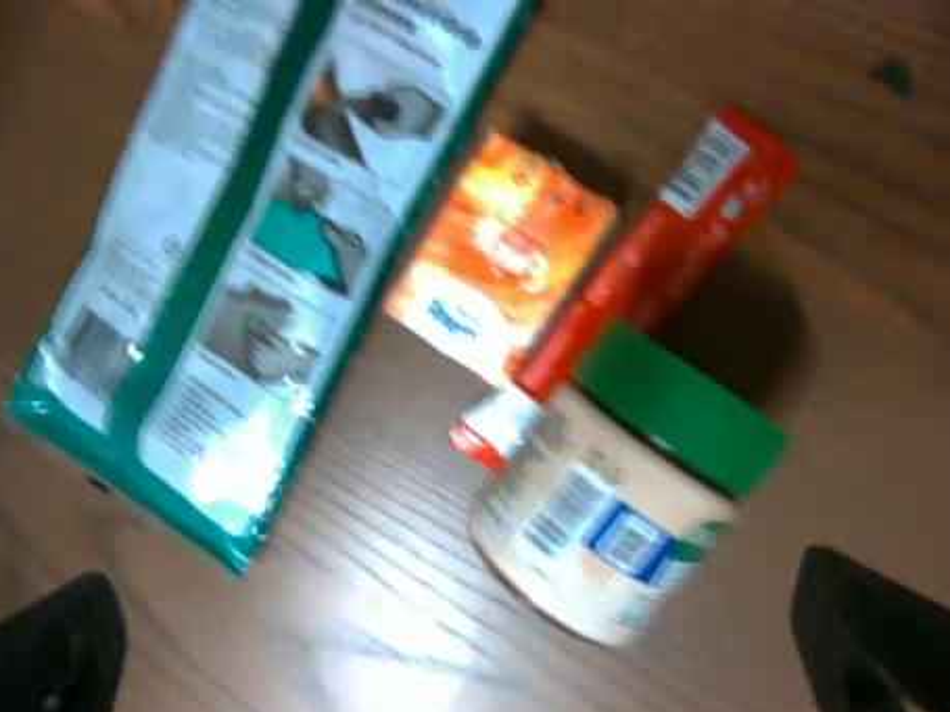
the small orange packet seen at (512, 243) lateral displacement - right by 1 inch
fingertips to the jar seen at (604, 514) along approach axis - 3 inches
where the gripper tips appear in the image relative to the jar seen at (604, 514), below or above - below
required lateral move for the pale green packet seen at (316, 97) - left
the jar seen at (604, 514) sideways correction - right by 2 inches
